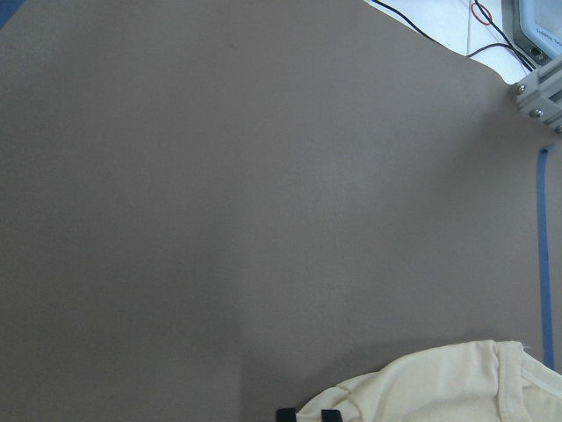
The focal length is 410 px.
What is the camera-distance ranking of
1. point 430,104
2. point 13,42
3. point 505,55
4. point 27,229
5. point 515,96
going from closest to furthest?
point 27,229 < point 13,42 < point 430,104 < point 515,96 < point 505,55

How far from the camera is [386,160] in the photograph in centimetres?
29.2

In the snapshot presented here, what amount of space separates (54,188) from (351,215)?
0.169m

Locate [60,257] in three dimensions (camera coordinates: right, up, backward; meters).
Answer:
(-0.104, -0.020, -0.191)

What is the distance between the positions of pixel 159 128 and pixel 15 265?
10.1 cm

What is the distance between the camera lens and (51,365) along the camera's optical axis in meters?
0.175

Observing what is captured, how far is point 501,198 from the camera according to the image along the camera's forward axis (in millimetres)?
324

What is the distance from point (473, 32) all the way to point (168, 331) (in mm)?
616

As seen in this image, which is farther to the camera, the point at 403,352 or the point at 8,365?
the point at 403,352

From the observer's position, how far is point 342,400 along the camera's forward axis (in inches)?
8.42

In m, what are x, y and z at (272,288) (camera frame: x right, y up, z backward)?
(-0.005, -0.042, -0.225)

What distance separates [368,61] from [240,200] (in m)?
0.169

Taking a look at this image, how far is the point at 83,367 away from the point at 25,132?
0.120 metres

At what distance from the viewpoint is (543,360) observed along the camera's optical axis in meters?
0.280

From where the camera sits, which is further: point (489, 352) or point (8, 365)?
point (489, 352)

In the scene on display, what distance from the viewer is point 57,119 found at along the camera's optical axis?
0.214 m

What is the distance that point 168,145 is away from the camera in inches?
9.17

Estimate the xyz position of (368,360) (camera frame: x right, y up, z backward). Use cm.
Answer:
(4.9, -8.3, -23.1)

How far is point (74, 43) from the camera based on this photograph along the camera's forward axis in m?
0.234

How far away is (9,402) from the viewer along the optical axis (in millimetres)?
165

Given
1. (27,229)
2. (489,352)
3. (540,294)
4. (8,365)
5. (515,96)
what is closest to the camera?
(8,365)

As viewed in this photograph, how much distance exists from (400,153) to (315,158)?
0.073 m

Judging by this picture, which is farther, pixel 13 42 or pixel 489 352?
pixel 489 352
